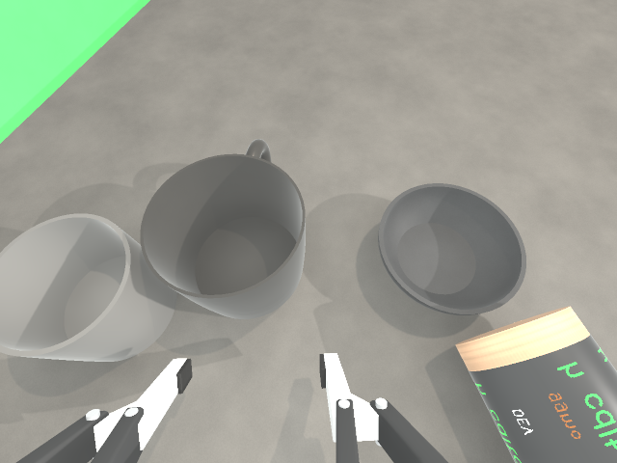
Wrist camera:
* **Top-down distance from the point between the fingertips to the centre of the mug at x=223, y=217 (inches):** 3
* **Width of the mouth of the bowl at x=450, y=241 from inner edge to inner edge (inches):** 4
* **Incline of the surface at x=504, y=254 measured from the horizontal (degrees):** 62
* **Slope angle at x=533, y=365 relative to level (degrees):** 32
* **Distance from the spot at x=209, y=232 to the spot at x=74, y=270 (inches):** 4
